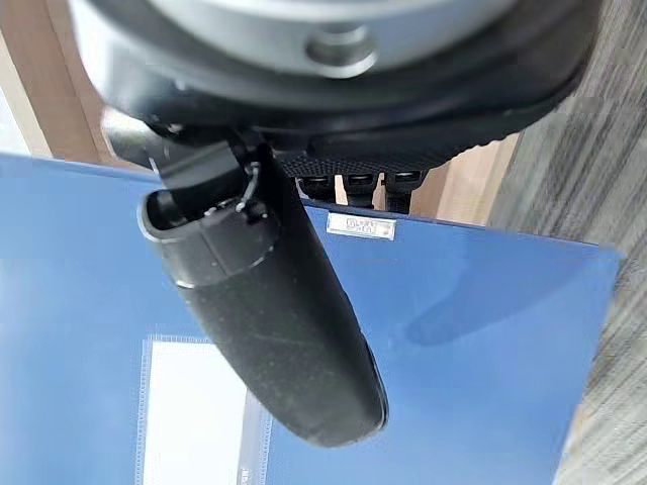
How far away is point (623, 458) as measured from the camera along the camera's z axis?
0.652 meters

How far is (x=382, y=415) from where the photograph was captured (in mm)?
80

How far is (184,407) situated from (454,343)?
12.7 centimetres

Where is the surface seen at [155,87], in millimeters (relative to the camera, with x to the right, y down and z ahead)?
(-25, -24, 45)

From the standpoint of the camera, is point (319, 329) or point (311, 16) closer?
point (311, 16)

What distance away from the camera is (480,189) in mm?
714

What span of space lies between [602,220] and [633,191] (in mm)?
70

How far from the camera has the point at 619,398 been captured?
2.069ft

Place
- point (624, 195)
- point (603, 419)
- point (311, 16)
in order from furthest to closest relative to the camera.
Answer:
point (603, 419) → point (624, 195) → point (311, 16)

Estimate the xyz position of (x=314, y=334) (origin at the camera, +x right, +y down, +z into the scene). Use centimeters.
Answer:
(-0.2, 1.7, 6.1)

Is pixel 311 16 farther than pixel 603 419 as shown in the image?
No

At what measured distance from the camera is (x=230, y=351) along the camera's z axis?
0.199 ft

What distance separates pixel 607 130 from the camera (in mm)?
533

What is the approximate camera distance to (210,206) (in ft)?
0.184

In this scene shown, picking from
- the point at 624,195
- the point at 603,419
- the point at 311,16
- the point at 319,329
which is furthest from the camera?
the point at 603,419

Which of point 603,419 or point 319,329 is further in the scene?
point 603,419

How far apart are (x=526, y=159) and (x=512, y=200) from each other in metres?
0.097

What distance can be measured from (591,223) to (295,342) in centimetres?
75.0

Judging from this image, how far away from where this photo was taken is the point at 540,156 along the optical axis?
64.0 cm

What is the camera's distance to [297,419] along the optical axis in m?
0.069

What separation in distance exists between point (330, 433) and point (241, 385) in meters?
0.062

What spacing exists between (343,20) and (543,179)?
0.773m

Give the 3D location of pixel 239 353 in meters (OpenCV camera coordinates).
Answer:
(-0.016, 0.020, 0.060)
